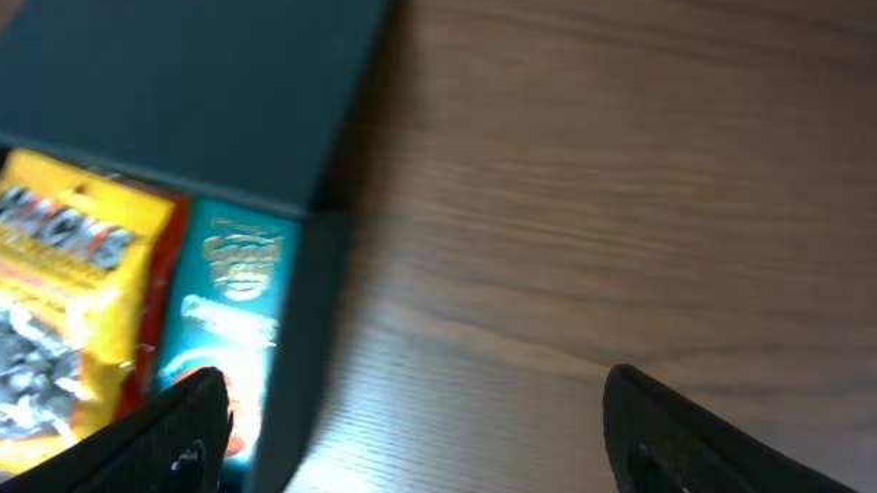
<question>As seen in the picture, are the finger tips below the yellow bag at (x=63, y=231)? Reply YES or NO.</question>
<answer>YES</answer>
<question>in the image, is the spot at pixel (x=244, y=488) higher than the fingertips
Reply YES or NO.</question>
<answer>NO</answer>
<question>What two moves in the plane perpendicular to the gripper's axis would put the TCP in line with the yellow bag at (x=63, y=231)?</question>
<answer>7.1 in left, then 1.2 in down</answer>
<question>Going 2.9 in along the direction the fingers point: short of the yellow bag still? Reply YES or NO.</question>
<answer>YES</answer>
